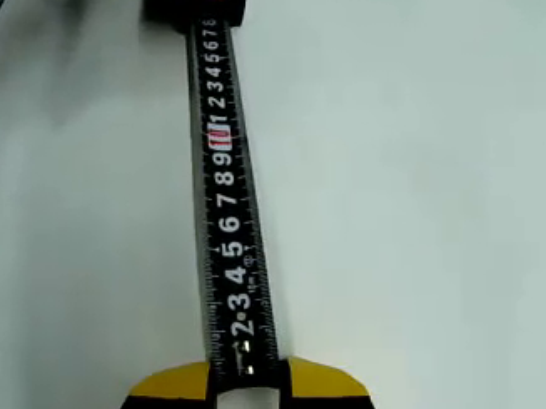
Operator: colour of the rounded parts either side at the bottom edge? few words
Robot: yellow, with black below
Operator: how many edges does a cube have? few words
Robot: 12 edges
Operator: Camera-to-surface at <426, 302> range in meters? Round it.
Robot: I'd say 0.13 m.
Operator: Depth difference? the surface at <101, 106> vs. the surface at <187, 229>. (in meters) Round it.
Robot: 0.02 m more distance.
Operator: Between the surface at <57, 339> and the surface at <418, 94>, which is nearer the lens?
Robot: The surface at <57, 339>.
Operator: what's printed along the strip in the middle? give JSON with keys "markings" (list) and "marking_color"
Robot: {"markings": ["numbers", "tick marks"], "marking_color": "mostly white"}
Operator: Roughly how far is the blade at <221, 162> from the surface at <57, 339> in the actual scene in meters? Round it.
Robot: 0.11 m or so.
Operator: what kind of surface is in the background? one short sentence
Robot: It's a plain, smooth, pale whitish surface.
